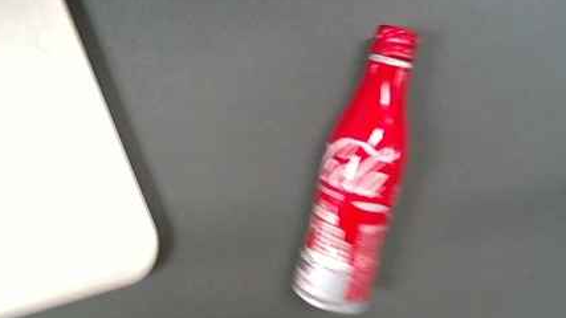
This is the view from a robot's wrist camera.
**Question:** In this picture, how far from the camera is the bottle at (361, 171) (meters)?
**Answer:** 0.315 m

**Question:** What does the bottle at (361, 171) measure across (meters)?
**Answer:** 0.050 m

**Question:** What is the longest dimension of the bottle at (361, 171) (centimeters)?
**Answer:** 18.6 cm

